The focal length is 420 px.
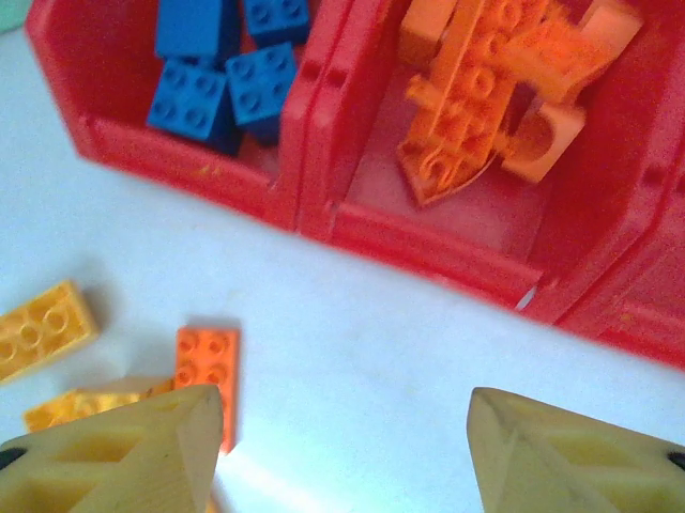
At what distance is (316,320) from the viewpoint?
8.79 inches

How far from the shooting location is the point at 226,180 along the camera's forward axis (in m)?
0.190

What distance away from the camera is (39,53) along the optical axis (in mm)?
170

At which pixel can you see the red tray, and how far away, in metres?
[428, 241], 0.176 metres

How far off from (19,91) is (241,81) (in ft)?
0.518

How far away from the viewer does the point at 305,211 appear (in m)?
0.183

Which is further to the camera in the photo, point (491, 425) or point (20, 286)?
point (20, 286)

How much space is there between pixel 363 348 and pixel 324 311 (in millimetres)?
28

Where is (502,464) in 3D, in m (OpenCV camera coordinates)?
(0.030, 0.038, 0.076)

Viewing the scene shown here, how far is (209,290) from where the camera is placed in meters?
0.230

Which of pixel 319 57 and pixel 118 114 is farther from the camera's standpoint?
pixel 118 114

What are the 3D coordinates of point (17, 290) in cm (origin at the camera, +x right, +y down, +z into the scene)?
(-18.7, 1.9, 24.1)

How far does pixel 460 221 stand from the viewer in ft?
0.710

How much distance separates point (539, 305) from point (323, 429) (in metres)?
0.124

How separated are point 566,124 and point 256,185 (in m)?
0.133

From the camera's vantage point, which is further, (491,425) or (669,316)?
(669,316)

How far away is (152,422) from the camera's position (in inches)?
2.86

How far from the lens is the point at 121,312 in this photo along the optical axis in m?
0.234

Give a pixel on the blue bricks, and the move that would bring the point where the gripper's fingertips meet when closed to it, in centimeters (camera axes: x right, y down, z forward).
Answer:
(214,91), offset (-6.0, -11.0, 10.0)
